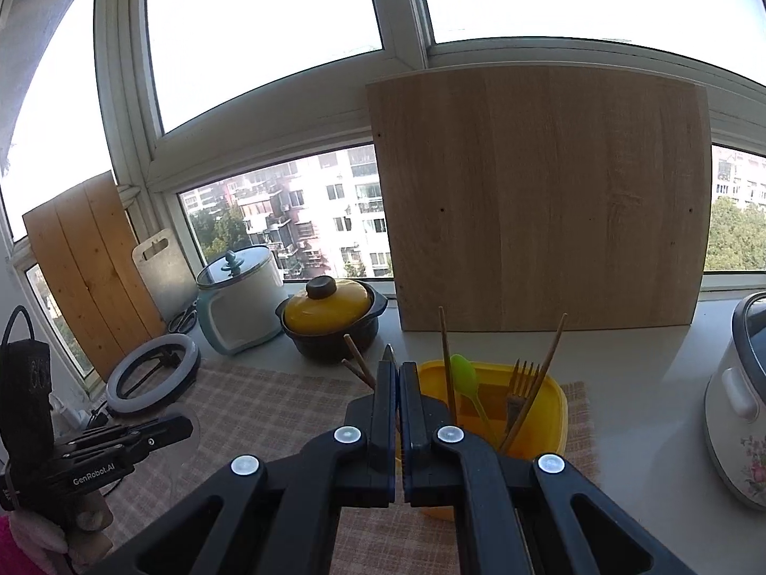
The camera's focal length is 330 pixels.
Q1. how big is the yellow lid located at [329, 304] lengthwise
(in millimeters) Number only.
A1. 143

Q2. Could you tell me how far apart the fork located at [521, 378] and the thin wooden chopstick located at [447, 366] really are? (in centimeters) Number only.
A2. 6.7

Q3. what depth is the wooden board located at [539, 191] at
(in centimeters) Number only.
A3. 41.5

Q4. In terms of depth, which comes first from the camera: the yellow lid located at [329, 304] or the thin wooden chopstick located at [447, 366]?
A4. thin wooden chopstick

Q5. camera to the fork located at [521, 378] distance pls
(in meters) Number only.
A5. 0.259

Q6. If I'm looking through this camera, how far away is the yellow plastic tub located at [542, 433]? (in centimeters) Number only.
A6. 23.6

